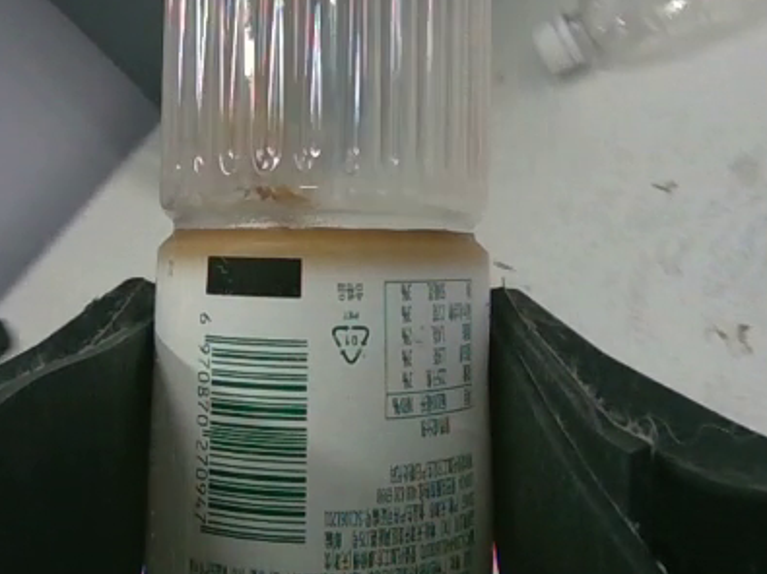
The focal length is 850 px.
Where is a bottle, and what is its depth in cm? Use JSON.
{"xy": [319, 543], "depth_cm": 10.4}
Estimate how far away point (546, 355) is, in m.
0.106
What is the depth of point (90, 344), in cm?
10.9
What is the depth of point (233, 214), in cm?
11.3
